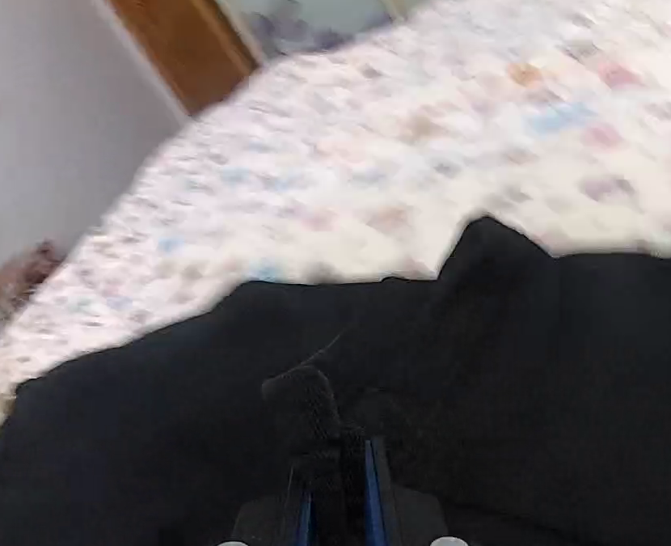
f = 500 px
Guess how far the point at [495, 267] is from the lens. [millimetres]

193 millimetres

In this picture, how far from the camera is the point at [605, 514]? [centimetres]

10 centimetres

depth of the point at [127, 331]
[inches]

18 inches

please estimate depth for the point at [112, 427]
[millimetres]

268 millimetres

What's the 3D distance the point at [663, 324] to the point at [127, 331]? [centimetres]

45 centimetres

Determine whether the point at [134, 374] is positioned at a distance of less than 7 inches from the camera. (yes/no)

No

